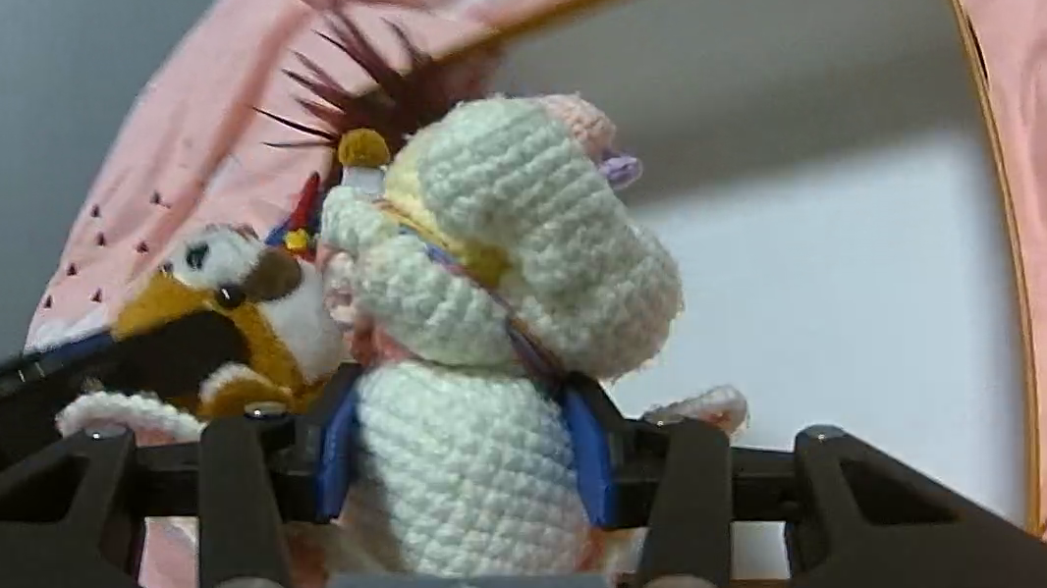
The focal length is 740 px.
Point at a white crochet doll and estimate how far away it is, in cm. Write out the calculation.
Position in the image: (498, 255)
Opposite edges: (376, 345), (670, 326)
Size in pixels = √((670 - 376)² + (345 - 326)²) = 295 px
Physical size ≈ 5.0 cm
Depth = focal length × physical size / size in pixels = 740 × 5.0 / 295 = 12.5 cm
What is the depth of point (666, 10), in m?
0.276
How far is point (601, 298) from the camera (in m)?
0.116
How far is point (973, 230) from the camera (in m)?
0.237
